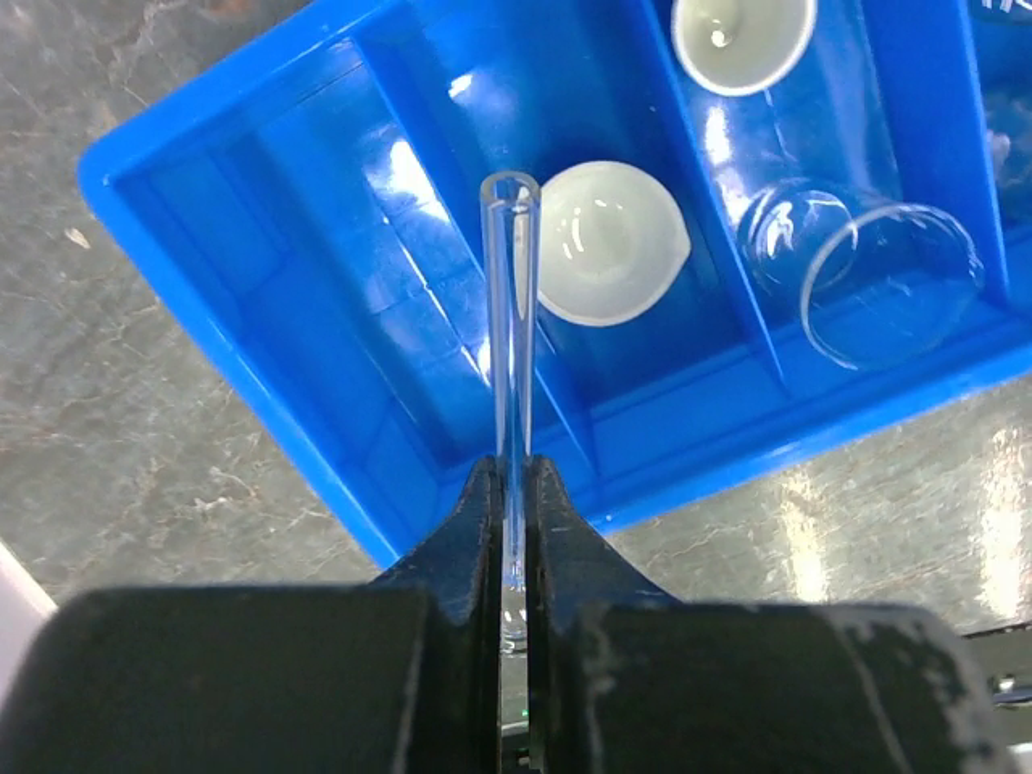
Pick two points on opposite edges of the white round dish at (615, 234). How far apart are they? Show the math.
Actual size ~ 6.4 cm
Edges: (612, 325), (618, 164)
Size in pixels = sqrt((618 - 612)**2 + (325 - 164)**2) = 161 px
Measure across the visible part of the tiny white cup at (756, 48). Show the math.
Actual size ~ 4.1 cm
Edges: (676, 48), (805, 48)
Size in pixels = 805 - 676 = 129 px
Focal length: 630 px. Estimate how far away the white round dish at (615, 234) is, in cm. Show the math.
Distance from the camera = focal length * actual size / size in pixels = 630 * 6.4 / 161 = 25.0 cm
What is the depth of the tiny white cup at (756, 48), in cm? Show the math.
Distance from the camera = focal length * actual size / size in pixels = 630 * 4.1 / 129 = 20.0 cm
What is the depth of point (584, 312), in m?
0.26
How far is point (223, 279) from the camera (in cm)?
22.0
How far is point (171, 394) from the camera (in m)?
0.31
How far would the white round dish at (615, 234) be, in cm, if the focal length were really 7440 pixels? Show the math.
Distance from the camera = focal length * actual size / size in pixels = 7440 * 6.4 / 161 = 295.8 cm
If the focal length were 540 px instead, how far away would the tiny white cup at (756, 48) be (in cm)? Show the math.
Distance from the camera = focal length * actual size / size in pixels = 540 * 4.1 / 129 = 17.2 cm
